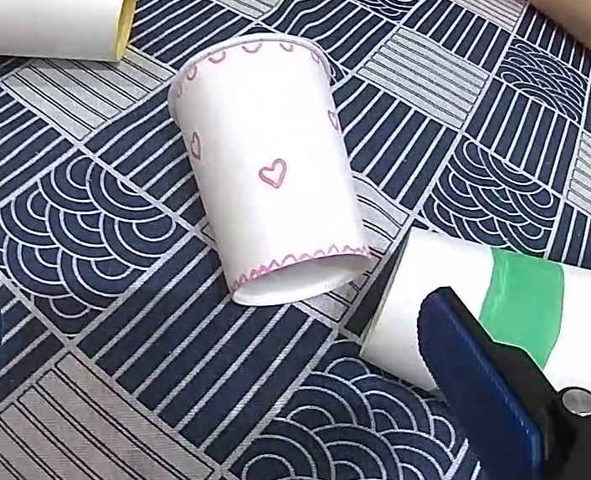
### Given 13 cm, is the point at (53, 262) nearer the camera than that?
No

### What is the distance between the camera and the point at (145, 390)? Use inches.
7.3 in

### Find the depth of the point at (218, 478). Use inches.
6.8 in

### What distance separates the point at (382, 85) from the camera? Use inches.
11.7 in

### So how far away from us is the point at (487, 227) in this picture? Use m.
0.255 m

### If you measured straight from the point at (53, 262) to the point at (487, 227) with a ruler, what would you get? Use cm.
20.8 cm

